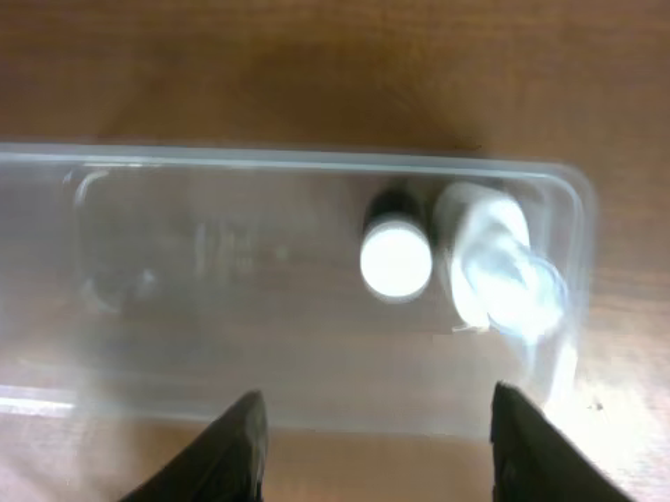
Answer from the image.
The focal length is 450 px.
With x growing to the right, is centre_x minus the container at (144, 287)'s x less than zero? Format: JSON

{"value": "no"}

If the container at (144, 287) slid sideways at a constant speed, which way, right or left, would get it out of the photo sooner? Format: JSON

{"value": "left"}

